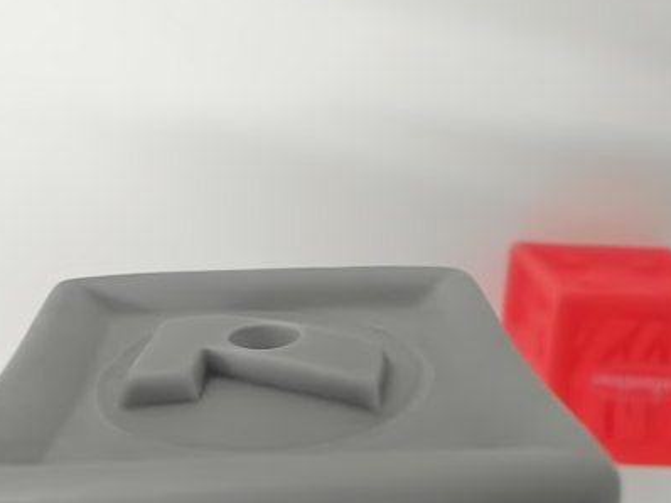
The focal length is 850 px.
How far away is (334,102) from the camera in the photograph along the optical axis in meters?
0.28

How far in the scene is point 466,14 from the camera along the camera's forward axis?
0.27m

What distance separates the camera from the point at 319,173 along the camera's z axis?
0.920 ft

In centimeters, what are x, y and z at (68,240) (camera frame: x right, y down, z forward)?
(-9.0, -0.4, 28.2)

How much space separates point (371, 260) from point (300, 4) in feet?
0.28

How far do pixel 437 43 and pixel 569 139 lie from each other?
0.05 metres

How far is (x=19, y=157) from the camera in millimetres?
274

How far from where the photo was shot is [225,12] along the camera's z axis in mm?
266

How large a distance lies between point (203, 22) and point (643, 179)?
0.15m

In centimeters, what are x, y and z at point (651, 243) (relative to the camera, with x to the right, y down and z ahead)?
(10.5, -0.2, 29.2)

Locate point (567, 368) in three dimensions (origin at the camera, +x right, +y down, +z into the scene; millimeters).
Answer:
(66, 34, 249)

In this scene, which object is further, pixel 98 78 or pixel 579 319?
pixel 98 78

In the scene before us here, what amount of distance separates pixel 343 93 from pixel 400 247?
0.179 feet

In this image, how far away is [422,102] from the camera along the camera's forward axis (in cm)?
27.6

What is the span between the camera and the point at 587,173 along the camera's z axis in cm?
28.4

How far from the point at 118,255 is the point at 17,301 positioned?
39 millimetres

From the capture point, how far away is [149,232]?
0.28m

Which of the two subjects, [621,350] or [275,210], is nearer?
[621,350]

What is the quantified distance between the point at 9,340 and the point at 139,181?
7.4cm

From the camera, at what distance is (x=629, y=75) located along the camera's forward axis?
277 millimetres

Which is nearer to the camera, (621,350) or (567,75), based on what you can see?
(621,350)
